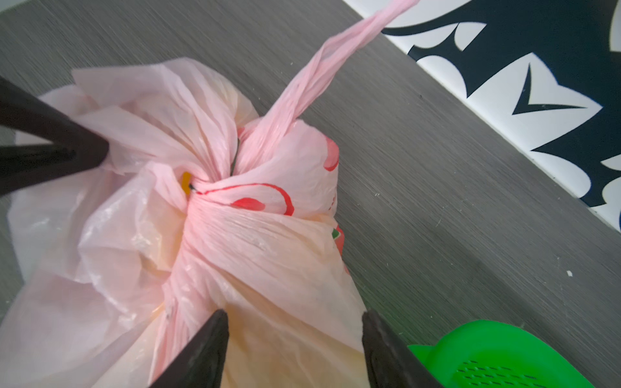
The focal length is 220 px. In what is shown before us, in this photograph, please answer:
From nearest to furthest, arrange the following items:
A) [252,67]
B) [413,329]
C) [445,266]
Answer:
[413,329]
[445,266]
[252,67]

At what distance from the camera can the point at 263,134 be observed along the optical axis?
11.7 centimetres

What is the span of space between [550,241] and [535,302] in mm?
87

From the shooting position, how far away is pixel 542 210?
29.9 centimetres

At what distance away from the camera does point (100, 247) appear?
10.1 cm

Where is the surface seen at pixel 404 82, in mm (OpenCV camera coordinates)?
(161, -160, 328)

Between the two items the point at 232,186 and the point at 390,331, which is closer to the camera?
the point at 390,331

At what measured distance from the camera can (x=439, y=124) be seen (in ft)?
1.03

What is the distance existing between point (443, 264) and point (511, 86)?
0.27 m

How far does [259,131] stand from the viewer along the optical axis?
0.12 meters

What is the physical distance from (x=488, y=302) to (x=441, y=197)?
12.1 centimetres

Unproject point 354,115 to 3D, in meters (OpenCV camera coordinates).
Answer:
(0.078, -0.102, 0.297)

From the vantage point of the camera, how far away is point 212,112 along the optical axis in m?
0.12

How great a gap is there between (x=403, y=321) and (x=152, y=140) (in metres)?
0.27

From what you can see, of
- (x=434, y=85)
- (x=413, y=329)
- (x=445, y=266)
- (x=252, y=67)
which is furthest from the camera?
(x=434, y=85)

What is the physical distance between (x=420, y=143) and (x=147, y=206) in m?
0.32

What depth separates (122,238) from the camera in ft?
0.34

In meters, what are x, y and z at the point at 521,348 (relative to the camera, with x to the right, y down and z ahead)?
(0.144, 0.092, 0.139)

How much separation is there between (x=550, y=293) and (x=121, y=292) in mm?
429

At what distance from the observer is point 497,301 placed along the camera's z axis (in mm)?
250

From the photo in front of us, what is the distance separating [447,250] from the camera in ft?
0.85

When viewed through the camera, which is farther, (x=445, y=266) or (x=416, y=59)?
(x=416, y=59)

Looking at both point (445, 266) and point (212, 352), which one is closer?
point (212, 352)
